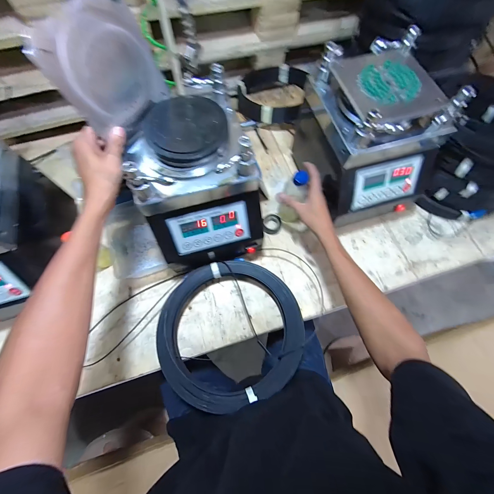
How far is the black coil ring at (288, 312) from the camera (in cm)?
50.9
